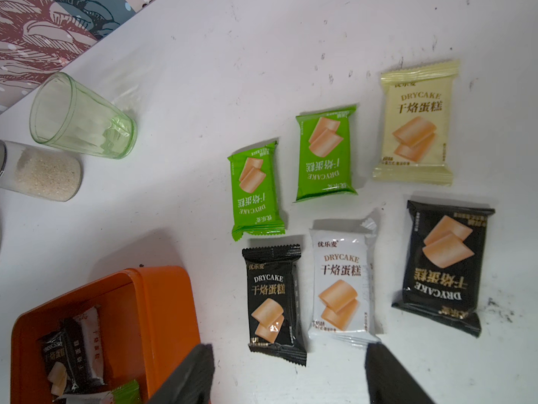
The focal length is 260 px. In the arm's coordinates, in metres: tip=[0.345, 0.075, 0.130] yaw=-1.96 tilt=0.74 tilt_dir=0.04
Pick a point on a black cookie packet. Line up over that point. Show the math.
Black cookie packet: at (441, 285)
Where the gripper would land: (337, 310)
Offset right in the picture ≈ 0.070 m
Offset up in the picture ≈ 0.019 m
Picture right, in the arm's axes = (cos(yaw), sin(yaw)) = (cos(-1.96), sin(-1.96)) = (-0.379, -0.925)
Picture up, in the arm's axes = (-sin(yaw), cos(yaw)) = (0.925, -0.379)
Move = offset right · picture right + offset up · picture up = 0.070 · (-0.379, -0.925) + 0.019 · (0.925, -0.379) = (-0.009, -0.072) m
Target = tip + move = (0.345, 0.075) + (-0.009, -0.072) = (0.336, 0.003) m
Distance to move = √((-0.009)² + (-0.072)²) = 0.073 m
Lined up before moving (within 0.02 m)? 0.073 ≥ 0.02, so no
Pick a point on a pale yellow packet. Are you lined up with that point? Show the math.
Pale yellow packet: at (418, 89)
Where the gripper would land: (337, 310)
Offset right in the picture ≈ 0.068 m
Offset up in the picture ≈ 0.154 m
Picture right, in the arm's axes = (cos(yaw), sin(yaw)) = (cos(-1.96), sin(-1.96)) = (-0.379, -0.925)
Picture up, in the arm's axes = (-sin(yaw), cos(yaw)) = (0.925, -0.379)
Move = offset right · picture right + offset up · picture up = 0.068 · (-0.379, -0.925) + 0.154 · (0.925, -0.379) = (0.117, -0.121) m
Target = tip + move = (0.345, 0.075) + (0.117, -0.121) = (0.462, -0.046) m
Distance to move = √(0.117² + (-0.121)²) = 0.168 m
Lined up (within 0.02 m)? 0.168 ≥ 0.02, so no
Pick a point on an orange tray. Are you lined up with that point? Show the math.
Orange tray: at (143, 299)
Where the gripper would land: (337, 310)
Offset right in the picture ≈ -0.152 m
Offset up in the picture ≈ 0.005 m
Picture right, in the arm's axes = (cos(yaw), sin(yaw)) = (cos(-1.96), sin(-1.96)) = (-0.379, -0.925)
Picture up, in the arm's axes = (-sin(yaw), cos(yaw)) = (0.925, -0.379)
Move = offset right · picture right + offset up · picture up = -0.152 · (-0.379, -0.925) + 0.005 · (0.925, -0.379) = (0.062, 0.139) m
Target = tip + move = (0.345, 0.075) + (0.062, 0.139) = (0.407, 0.214) m
Distance to move = √(0.062² + 0.139²) = 0.152 m
Lined up (within 0.02 m)? 0.152 ≥ 0.02, so no
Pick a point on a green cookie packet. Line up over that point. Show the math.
Green cookie packet: at (257, 218)
Where the gripper would land: (337, 310)
Offset right in the picture ≈ -0.069 m
Offset up in the picture ≈ 0.069 m
Picture right, in the arm's axes = (cos(yaw), sin(yaw)) = (cos(-1.96), sin(-1.96)) = (-0.379, -0.925)
Picture up, in the arm's axes = (-sin(yaw), cos(yaw)) = (0.925, -0.379)
Move = offset right · picture right + offset up · picture up = -0.069 · (-0.379, -0.925) + 0.069 · (0.925, -0.379) = (0.090, 0.038) m
Target = tip + move = (0.345, 0.075) + (0.090, 0.038) = (0.435, 0.113) m
Distance to move = √(0.090² + 0.038²) = 0.098 m
Lined up before moving (within 0.02 m)? 0.098 ≥ 0.02, so no
